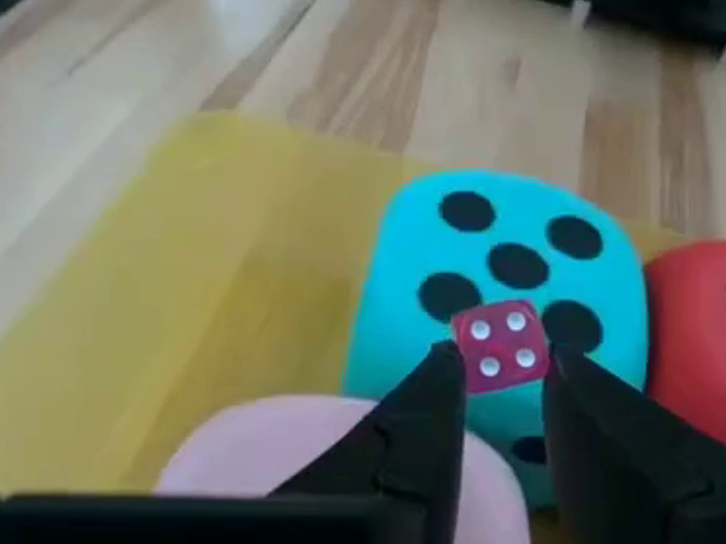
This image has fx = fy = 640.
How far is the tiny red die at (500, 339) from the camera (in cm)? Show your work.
Real span ~ 1.4 cm
Edges: (491, 304), (512, 387)
Span in pixels = sqrt((512 - 491)**2 + (387 - 304)**2) = 86 px
Depth = focal length * real span / span in pixels = 640 * 1.4 / 86 = 10.4 cm
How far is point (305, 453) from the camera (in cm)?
13.4
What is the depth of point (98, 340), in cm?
22.9
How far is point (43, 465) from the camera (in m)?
0.199
